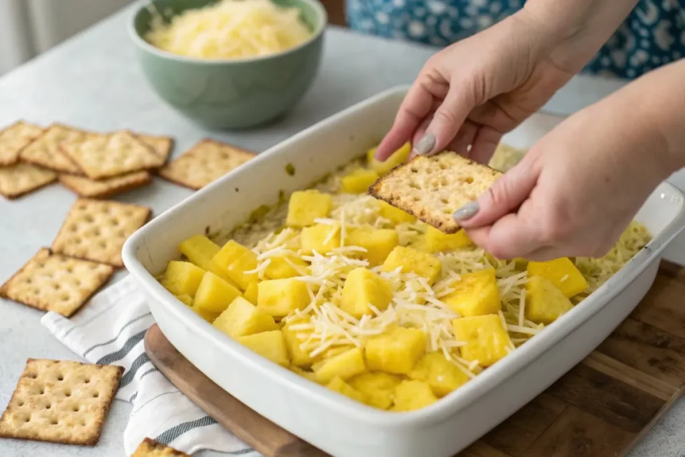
The longest side of the cracker held in hand at <435, 188> is approximately 69 mm.
Seen from the camera, the cracker held in hand at <435, 188> lies at a depth of 623 mm.
